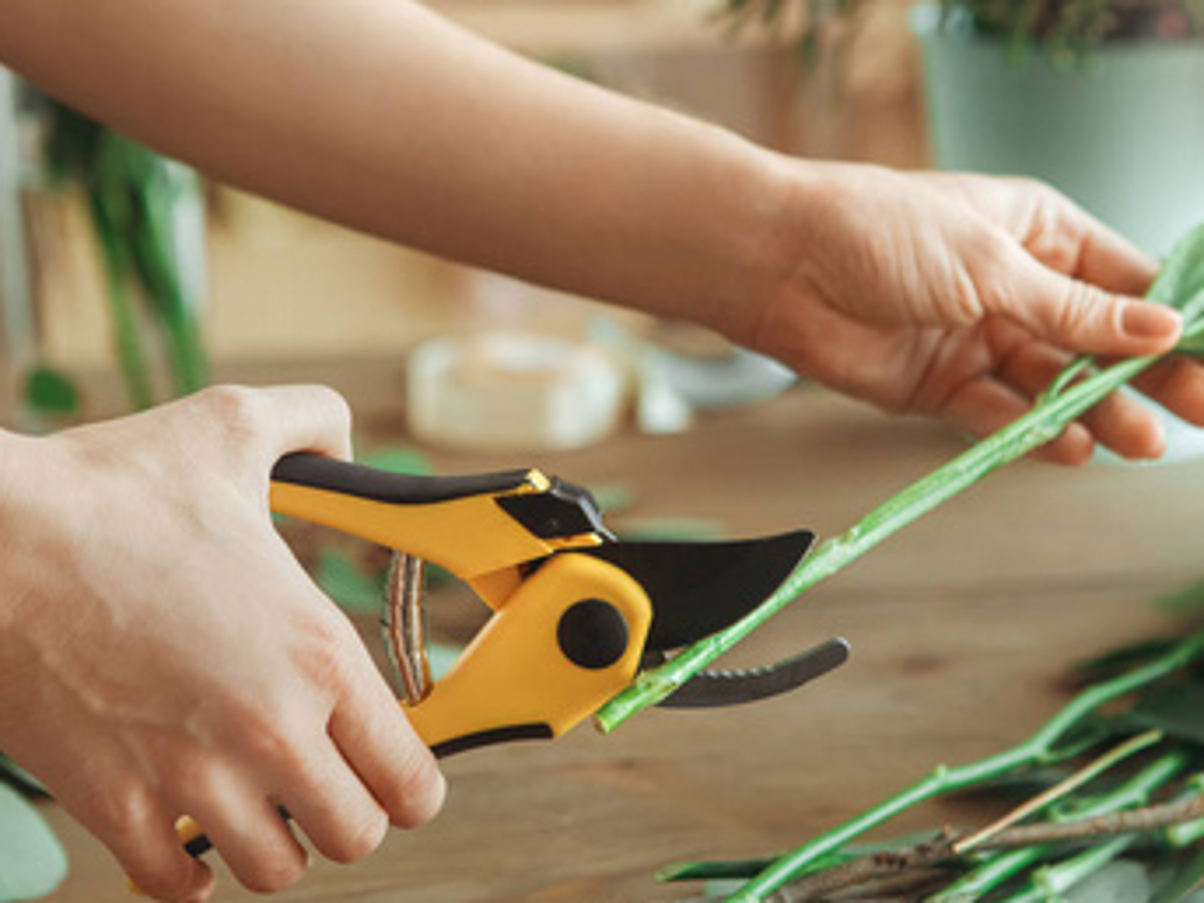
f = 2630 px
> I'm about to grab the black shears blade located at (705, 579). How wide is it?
0.9 inches
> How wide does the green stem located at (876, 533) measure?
0.3 inches
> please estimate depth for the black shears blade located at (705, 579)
26.6 inches
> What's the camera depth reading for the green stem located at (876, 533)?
29.2 inches
